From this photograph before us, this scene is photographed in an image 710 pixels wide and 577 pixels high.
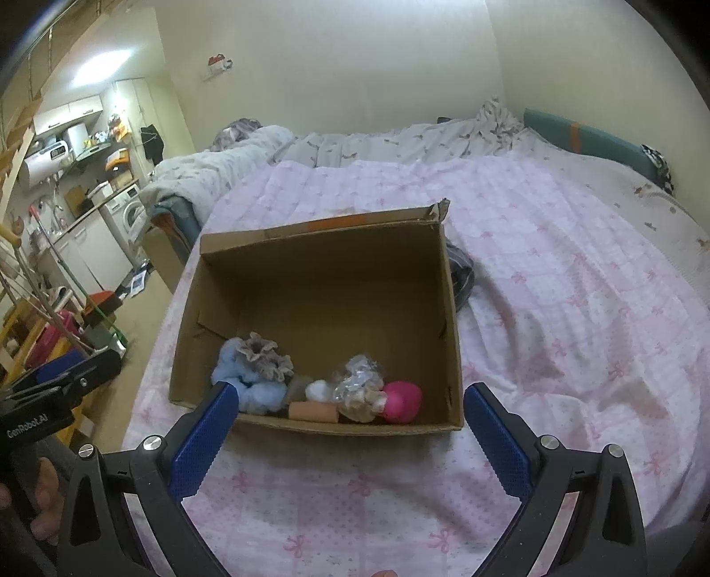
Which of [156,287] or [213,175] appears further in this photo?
[156,287]

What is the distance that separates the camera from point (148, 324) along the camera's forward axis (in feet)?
4.493

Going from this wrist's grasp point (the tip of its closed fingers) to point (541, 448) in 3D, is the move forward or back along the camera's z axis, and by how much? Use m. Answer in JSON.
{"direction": "back", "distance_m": 0.071}

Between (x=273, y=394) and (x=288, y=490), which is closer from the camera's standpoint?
(x=288, y=490)

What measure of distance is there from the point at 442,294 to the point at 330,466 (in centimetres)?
20.2

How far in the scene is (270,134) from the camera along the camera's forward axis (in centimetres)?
105.4

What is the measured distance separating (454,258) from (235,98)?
1759 millimetres

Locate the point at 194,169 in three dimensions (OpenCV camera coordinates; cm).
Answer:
(-47.8, -41.5, 64.3)

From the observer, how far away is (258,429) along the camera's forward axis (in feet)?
0.897

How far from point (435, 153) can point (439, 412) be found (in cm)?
101.4

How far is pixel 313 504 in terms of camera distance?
209 millimetres

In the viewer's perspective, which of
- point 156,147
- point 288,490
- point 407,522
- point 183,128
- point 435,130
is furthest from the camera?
point 183,128

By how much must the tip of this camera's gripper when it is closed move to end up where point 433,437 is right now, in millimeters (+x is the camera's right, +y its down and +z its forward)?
(74, 85, 98)

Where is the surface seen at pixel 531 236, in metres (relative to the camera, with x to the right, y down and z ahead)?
(0.327, -0.131, 0.412)

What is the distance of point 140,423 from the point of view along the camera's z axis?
0.288 m

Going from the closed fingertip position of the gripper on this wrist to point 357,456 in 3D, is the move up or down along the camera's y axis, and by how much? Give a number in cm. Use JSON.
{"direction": "down", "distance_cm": 10.5}

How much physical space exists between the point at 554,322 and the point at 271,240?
1.152 feet

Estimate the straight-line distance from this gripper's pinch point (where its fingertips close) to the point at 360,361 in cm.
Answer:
14.0

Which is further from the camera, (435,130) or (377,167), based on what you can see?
(435,130)

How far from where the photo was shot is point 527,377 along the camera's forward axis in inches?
10.27

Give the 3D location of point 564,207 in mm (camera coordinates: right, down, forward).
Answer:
(496, -235, 465)

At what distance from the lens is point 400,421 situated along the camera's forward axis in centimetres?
24.5

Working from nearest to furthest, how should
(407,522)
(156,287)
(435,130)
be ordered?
1. (407,522)
2. (435,130)
3. (156,287)

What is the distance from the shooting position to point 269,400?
26.5 cm

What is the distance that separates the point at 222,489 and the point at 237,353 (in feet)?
0.523

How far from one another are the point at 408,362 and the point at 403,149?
0.989 m

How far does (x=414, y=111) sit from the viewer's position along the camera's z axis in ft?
4.290
